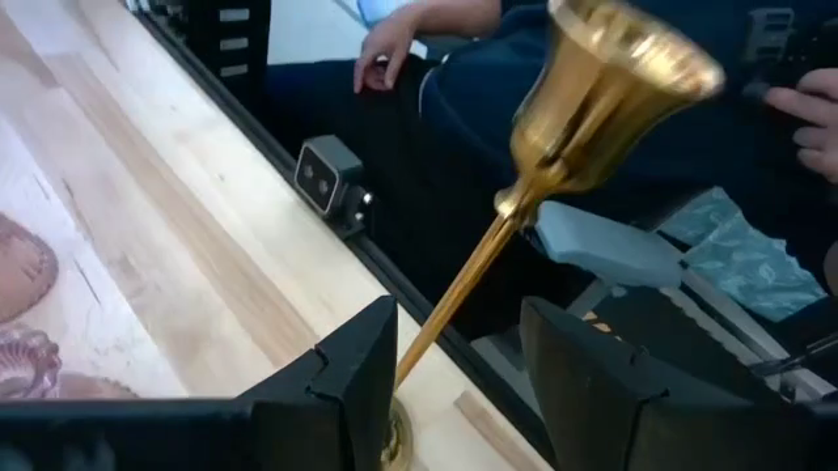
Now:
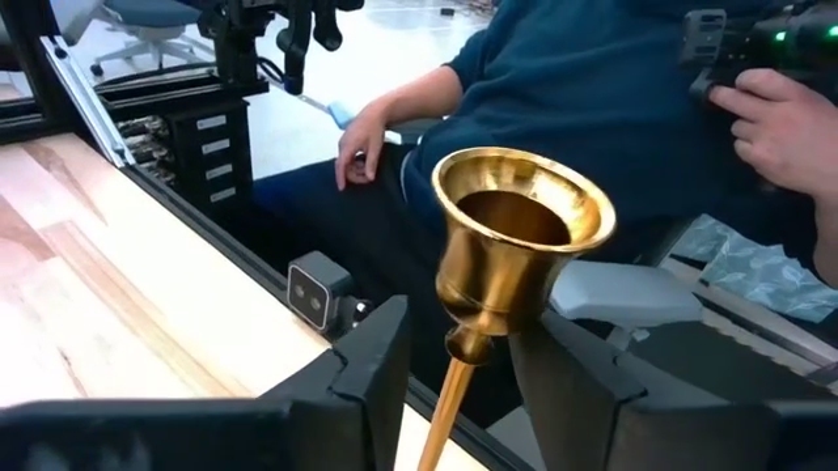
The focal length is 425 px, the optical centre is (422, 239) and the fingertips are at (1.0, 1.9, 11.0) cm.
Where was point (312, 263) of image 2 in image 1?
[326, 146]
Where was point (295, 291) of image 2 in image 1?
[304, 171]
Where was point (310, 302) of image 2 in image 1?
[318, 184]
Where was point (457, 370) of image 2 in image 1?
[494, 235]
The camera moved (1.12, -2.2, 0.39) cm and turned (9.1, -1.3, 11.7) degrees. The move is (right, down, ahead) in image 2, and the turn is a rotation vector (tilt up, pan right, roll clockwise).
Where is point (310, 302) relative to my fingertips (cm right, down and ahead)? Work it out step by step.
Same point in image 1: (318, 184)
Lens distortion: small
Without the rotation = (318, 184) rotated by (-9.1, 1.3, -11.7) degrees = (326, 272)
Parallax in y = 272 - 302 = -30 px
Pixels from centre = 272 - 239 = 33 px
Depth = (focal length · move down - pixels from centre · move ahead) / parallax = (425 · (-2.2) - 33 · 0.39) / (-30) = (-935 - 12.87) / (-30) = -947.87 / (-30) = 31.6 cm
Right of the camera = (x - centre x) · depth / focal length = (310 - 422) · 31.6 / 425 = -8.3 cm
Down from the camera = (y - centre y) · depth / focal length = (302 - 239) · 31.6 / 425 = 4.7 cm
Offset = (right, down, depth) - fingertips = (-8.3, 4.7, 31.6) - (1.0, 1.9, 11.0) = (-9.3, 2.8, 20.6) cm
Between the fingers? no
